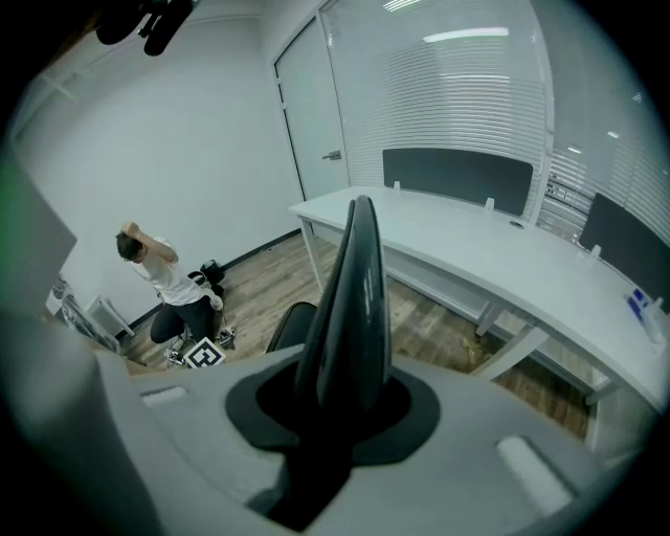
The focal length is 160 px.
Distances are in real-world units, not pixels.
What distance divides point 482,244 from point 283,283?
1.543 meters

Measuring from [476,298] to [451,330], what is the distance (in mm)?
270

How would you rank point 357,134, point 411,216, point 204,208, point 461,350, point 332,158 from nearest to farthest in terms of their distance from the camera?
1. point 411,216
2. point 461,350
3. point 357,134
4. point 332,158
5. point 204,208

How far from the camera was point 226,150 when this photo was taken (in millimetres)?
1314

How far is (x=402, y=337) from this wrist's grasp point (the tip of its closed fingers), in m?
1.012

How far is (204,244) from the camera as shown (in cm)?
160.3

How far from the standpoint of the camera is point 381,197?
807mm

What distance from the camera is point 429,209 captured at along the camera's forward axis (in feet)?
1.937

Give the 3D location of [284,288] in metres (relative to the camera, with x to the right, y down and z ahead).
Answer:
(-0.515, 0.199, 1.478)

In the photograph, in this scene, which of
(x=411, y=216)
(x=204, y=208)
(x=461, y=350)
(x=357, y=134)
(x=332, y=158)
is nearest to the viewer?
(x=411, y=216)

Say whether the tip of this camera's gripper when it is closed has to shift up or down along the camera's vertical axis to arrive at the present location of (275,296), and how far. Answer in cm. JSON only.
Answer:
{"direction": "down", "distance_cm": 21.6}

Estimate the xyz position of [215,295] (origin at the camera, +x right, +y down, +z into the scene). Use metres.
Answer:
(-1.205, 0.274, 1.315)

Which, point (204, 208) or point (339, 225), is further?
point (204, 208)

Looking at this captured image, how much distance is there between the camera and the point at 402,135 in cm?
70.1

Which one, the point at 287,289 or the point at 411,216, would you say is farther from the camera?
the point at 287,289

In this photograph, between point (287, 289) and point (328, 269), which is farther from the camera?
point (328, 269)

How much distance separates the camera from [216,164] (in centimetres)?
132.1

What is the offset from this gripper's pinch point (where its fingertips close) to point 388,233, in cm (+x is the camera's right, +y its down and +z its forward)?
(16.8, -15.9, 36.6)

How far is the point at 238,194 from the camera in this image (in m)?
1.618

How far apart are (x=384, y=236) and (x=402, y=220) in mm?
137

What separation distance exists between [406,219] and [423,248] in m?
0.203

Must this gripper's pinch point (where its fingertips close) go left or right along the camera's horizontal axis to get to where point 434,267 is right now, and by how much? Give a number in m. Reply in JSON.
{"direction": "right", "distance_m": 0.257}

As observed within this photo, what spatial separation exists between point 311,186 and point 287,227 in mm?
734

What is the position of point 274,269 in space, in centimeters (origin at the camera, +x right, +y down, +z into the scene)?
(-72.3, 1.9, 175.0)

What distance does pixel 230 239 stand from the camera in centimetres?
178.9

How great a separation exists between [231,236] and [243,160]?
0.937 meters

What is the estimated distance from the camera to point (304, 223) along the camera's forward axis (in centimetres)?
94.6
